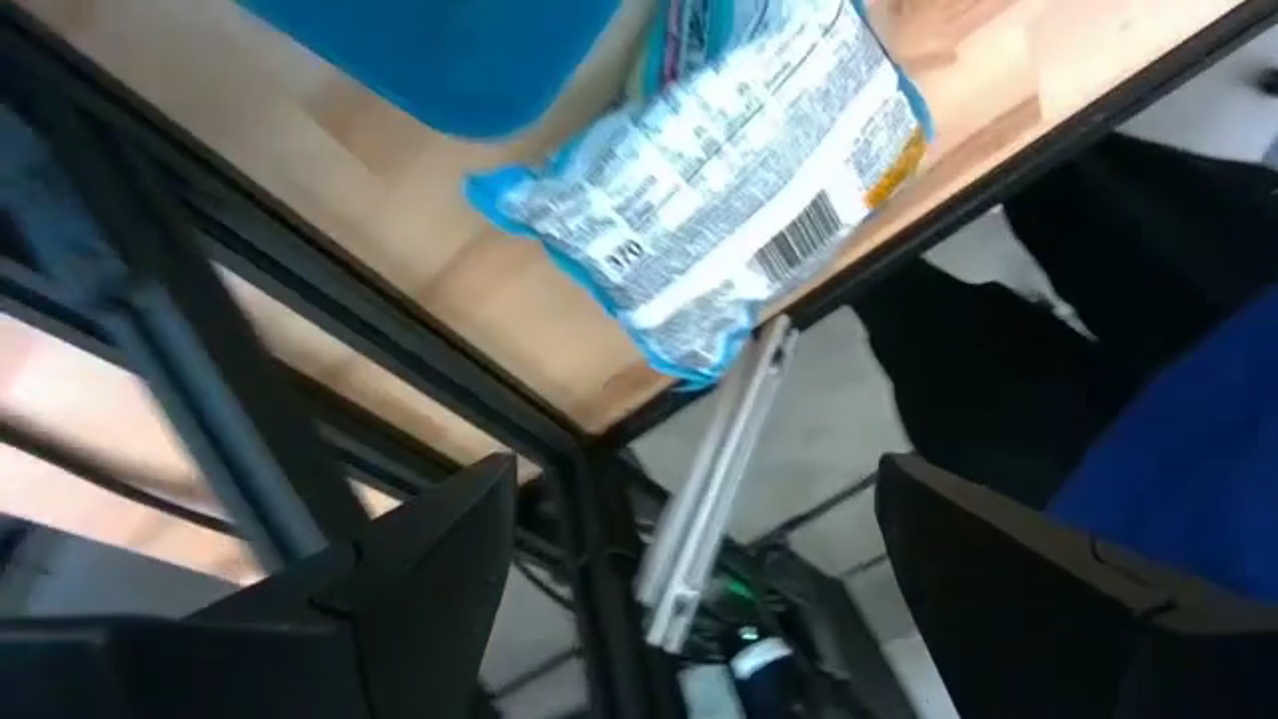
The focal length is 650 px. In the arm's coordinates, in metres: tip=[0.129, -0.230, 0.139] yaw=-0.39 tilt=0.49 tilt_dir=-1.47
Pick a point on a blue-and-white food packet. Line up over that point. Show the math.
Blue-and-white food packet: pixel (699, 202)
Spot straight below the gripper: (588, 180)
Offset right in the picture ≈ 0.032 m
Offset up in the picture ≈ -0.009 m
Picture right, in the arm's axes = (cos(yaw), sin(yaw)) = (cos(-0.39), sin(-0.39)) = (0.925, -0.380)
Picture up, in the arm's axes = (-sin(yaw), cos(yaw)) = (0.380, 0.925)
Move = offset right × picture right + offset up × picture up = 0.032 × (0.925, -0.380) + (-0.009) × (0.380, 0.925) = (0.026, -0.020) m
Target = tip + move = (0.129, -0.230) + (0.026, -0.020) = (0.155, -0.250) m
Length of the move = √(0.026² + (-0.020)²) = 0.033 m
Lined up already (within 0.02 m)? 0.033 ≥ 0.02, so no
